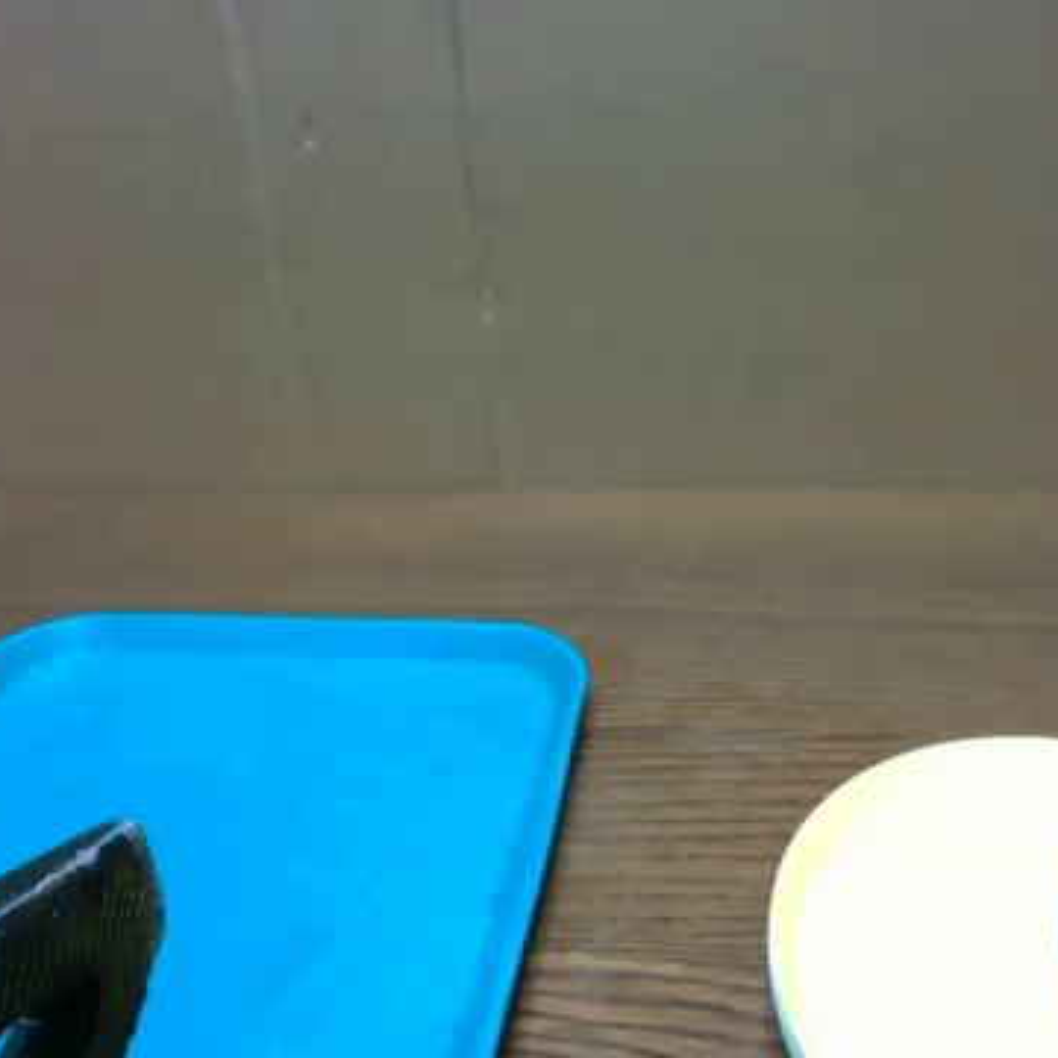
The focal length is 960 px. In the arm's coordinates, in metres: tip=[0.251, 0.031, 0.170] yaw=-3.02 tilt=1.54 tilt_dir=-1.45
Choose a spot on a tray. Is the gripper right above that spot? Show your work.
Tray: pixel (207, 794)
Spot straight below the gripper: below the picture
Error right in the picture ≈ -0.173 m
Error up in the picture ≈ 0.221 m
Picture right, in the arm's axes = (cos(yaw), sin(yaw)) = (cos(-3.02), sin(-3.02)) = (-0.993, -0.121)
Picture up, in the arm's axes = (-sin(yaw), cos(yaw)) = (0.121, -0.993)
Move = error right · picture right + error up · picture up = -0.173 · (-0.993, -0.121) + 0.221 · (0.121, -0.993) = (0.199, -0.199) m
Goal = tip + move = (0.251, 0.031) + (0.199, -0.199) = (0.450, -0.168) m
Length of the move = √(0.199² + (-0.199)²) = 0.281 m
Lined up (within 0.02 m)? 0.281 ≥ 0.02, so no
